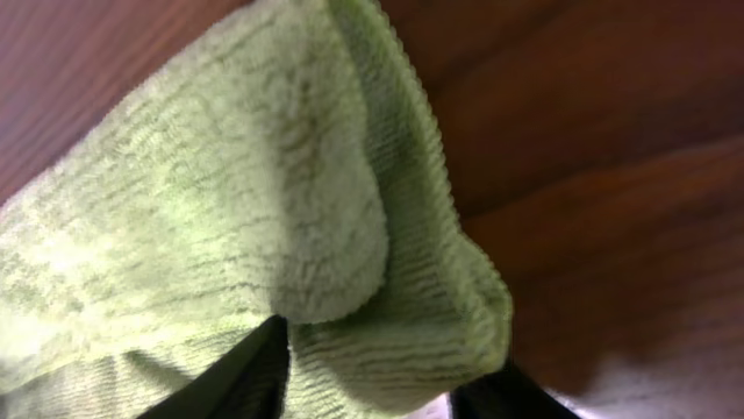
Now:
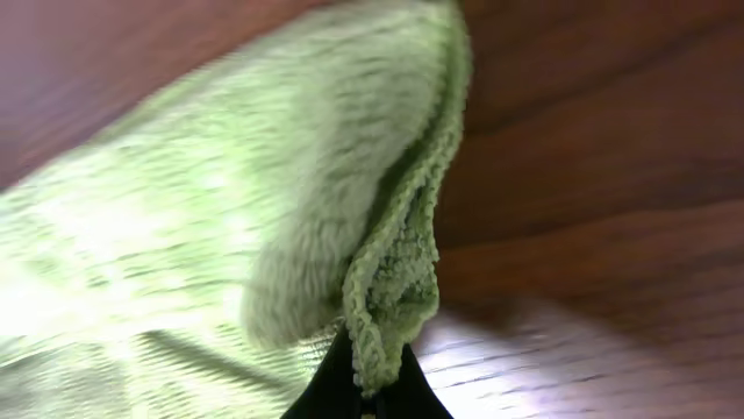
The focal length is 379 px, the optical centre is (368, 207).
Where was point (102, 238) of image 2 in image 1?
[68, 269]
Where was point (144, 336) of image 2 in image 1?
[125, 357]
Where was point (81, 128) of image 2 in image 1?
[31, 164]
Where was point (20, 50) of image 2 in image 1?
out of view
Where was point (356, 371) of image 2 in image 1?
on the gripper
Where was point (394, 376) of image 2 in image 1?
on the gripper
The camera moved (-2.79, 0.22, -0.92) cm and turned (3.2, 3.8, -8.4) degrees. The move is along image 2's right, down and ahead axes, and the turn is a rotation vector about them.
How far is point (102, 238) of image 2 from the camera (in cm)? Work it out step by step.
Match in image 1: (68, 269)
Lens distortion: small
With the camera's turn undone = (68, 269) rotated by (-3.2, -3.8, 8.4) degrees = (14, 246)
Shift in x = 14 − 102 = -88 px
Pixels from centre = 14 − 368 = -354 px
Depth = (focal length × move right − pixels from centre × move ahead) ÷ shift = (379 × (-2.79) − (-354) × (-0.92)) ÷ (-88) = (-1057.41 − 325.68) ÷ (-88) = -1383.09 ÷ (-88) = 15.7 cm
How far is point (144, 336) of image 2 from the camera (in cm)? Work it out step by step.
Match in image 1: (125, 357)
Lens distortion: small
With the camera's turn undone = (125, 357) rotated by (-3.2, -3.8, 8.4) degrees = (59, 348)
Shift in x = 59 − 144 = -85 px
Pixels from centre = 59 − 368 = -309 px
Depth = (focal length × move right − pixels from centre × move ahead) ÷ shift = (379 × (-2.79) − (-309) × (-0.92)) ÷ (-85) = (-1057.41 − 284.28) ÷ (-85) = -1341.69 ÷ (-85) = 15.8 cm
